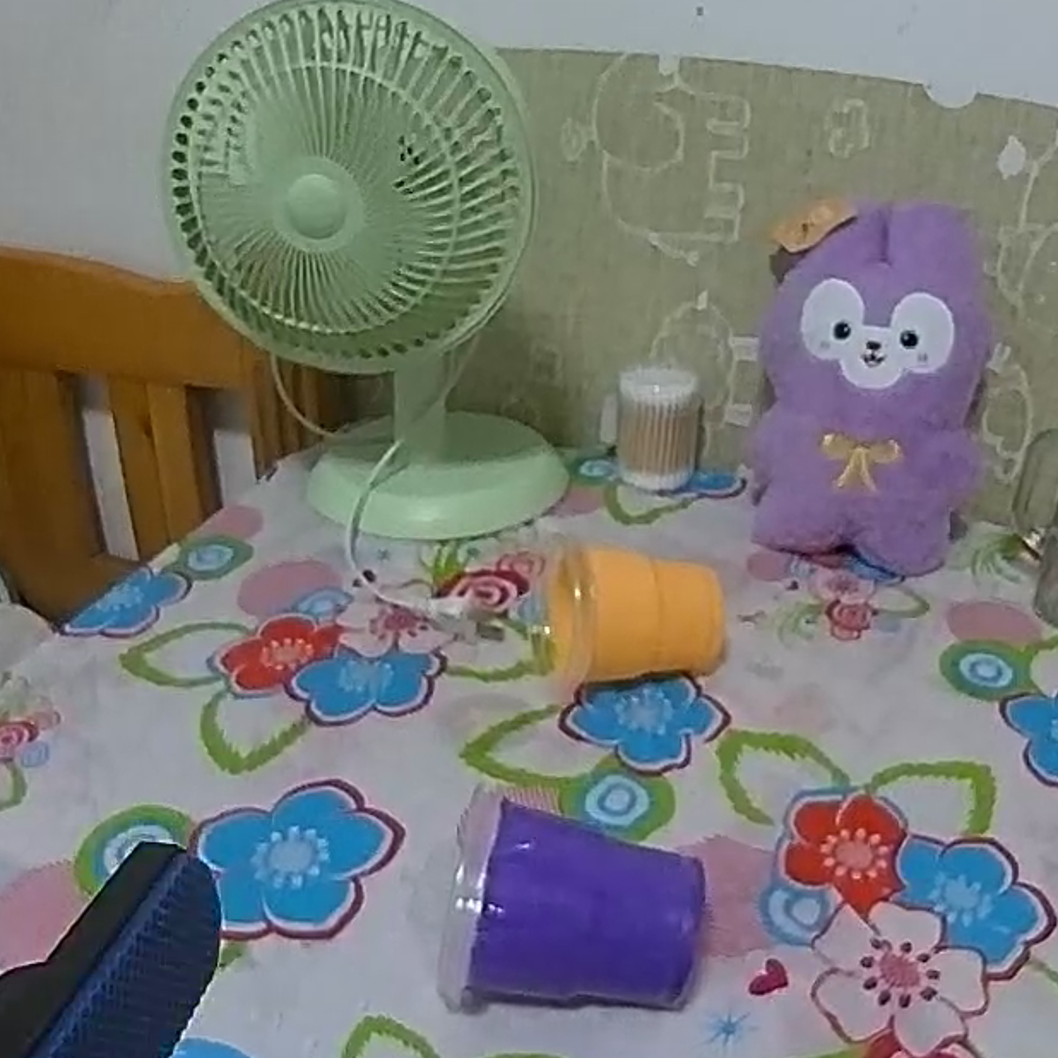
After a 90-degree clockwise rotation of the image, is the green fan positioned above or below the purple cup @ [562, 911]?

above

In a photo editor, should I drag the orange cup @ [618, 610] right or left to bring it horizontally closer to the green fan?

left

Would the lens need a shorter focus distance for the purple cup @ [562, 911] than for the green fan?

yes

Would the purple cup @ [562, 911] take up less of the picture if it were relocated to the orange cup @ [618, 610]'s position?

yes

